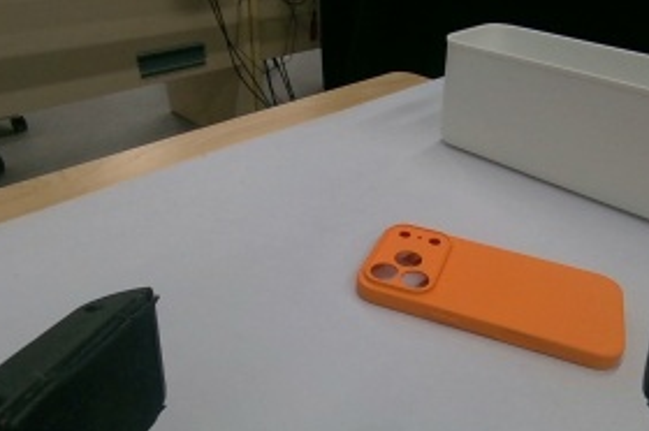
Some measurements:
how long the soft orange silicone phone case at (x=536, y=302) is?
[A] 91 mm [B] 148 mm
[B]
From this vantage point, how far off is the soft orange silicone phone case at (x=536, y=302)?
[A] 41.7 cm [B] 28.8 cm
[B]
